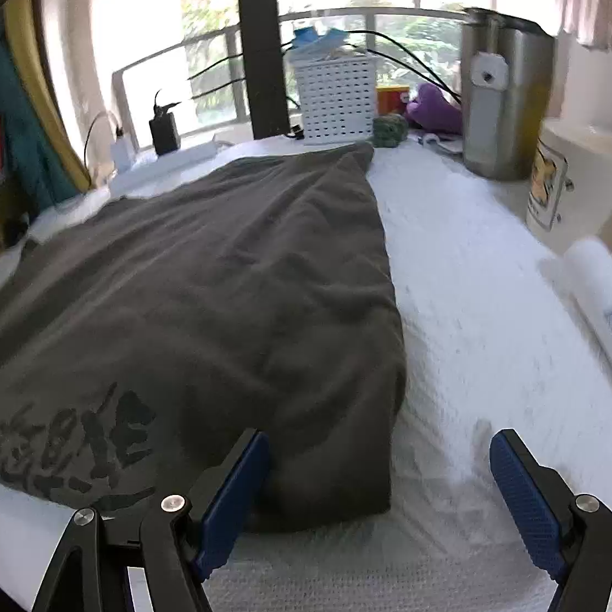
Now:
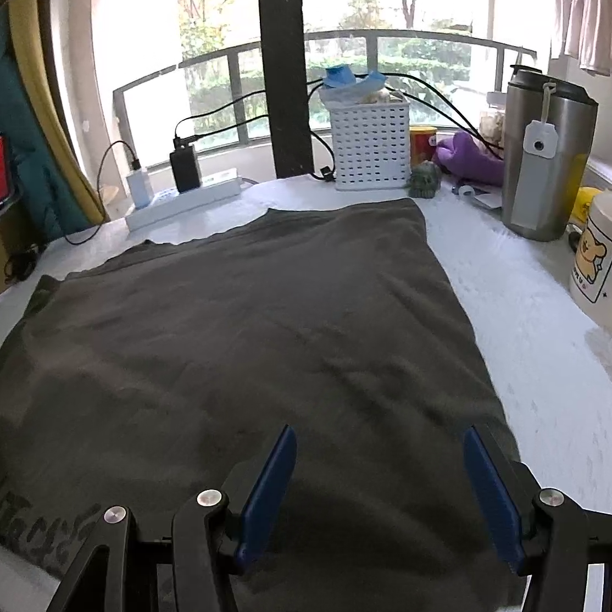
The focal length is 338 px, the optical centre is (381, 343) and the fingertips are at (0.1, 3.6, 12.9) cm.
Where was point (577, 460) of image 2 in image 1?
[509, 386]
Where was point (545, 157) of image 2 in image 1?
[496, 89]
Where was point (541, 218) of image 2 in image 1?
[499, 154]
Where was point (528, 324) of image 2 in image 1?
[468, 247]
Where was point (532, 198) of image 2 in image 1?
[486, 131]
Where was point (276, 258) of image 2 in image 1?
[226, 198]
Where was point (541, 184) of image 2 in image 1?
[495, 117]
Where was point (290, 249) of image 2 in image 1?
[241, 188]
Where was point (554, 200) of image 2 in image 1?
[514, 136]
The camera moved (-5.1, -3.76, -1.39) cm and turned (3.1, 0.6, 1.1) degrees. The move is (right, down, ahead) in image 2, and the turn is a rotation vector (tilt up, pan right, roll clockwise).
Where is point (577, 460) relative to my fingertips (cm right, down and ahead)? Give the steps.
In image 1: (509, 386)
Lens distortion: too large to triangulate
Estimated depth ~ 15.1 cm
Right of the camera ~ 10.5 cm
Down from the camera ~ 6.3 cm
From the fingertips = (right, down, depth) - fingertips = (10.5, 6.3, 15.1) - (0.1, 3.6, 12.9) = (10.4, 2.7, 2.2) cm
Would closing now pinch that exact spot? no
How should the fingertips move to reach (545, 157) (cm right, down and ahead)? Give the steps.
In image 1: (496, 89)
Lens distortion: too large to triangulate
Estimated depth ~ 22.7 cm
Right of the camera ~ 13.8 cm
Down from the camera ~ -15.5 cm
From the fingertips = (right, down, depth) - fingertips = (13.8, -15.5, 22.7) - (0.1, 3.6, 12.9) = (13.7, -19.1, 9.8) cm
Would closing now pinch that exact spot? no
